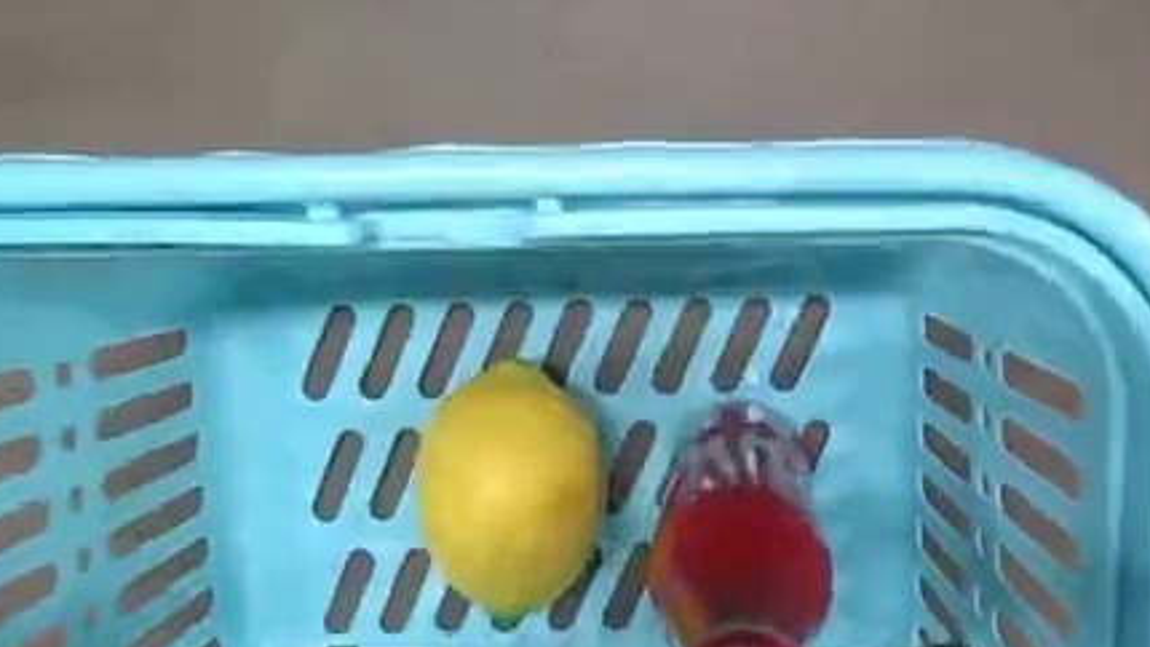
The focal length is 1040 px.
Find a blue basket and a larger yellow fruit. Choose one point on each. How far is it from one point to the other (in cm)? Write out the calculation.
Blue basket: at (148, 380), depth ≈ 34.1 cm
Larger yellow fruit: at (509, 455), depth ≈ 33.7 cm
Difference across the image ≈ 12.4 cm
Depth difference = 34.1 − 33.7 = 0.4 cm
Total distance = √(difference across the image² + depth difference²) = √(12.4² + 0.4²) = 12.4 cm
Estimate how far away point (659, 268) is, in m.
0.380
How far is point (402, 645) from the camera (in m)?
0.404
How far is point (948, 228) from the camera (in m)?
0.207
